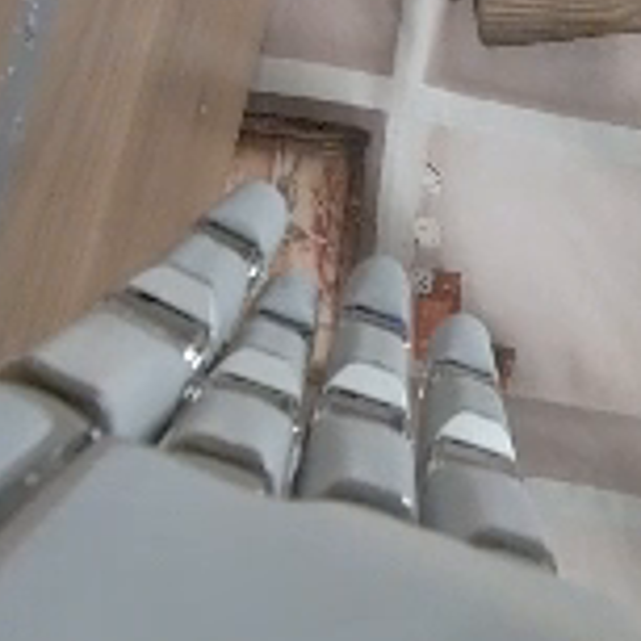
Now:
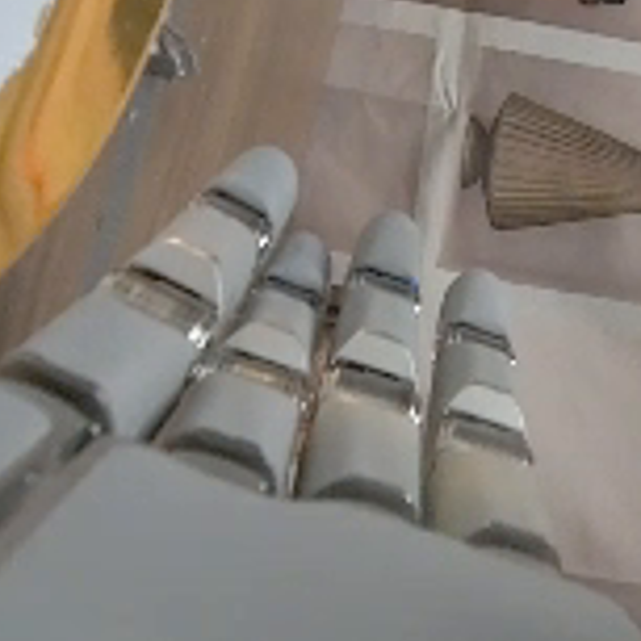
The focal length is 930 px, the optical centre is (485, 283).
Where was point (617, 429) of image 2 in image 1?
[611, 259]
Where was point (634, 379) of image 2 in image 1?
[630, 207]
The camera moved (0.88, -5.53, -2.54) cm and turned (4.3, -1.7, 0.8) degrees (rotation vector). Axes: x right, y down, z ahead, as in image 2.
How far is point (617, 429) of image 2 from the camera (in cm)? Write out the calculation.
In image 1: (611, 259)
Lens distortion: small, but non-square pixels can throw off triangulation
Estimated depth ≈ 55.9 cm
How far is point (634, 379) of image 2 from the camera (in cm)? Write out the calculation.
In image 1: (630, 207)
Lens distortion: small, but non-square pixels can throw off triangulation
Estimated depth ≈ 56.3 cm
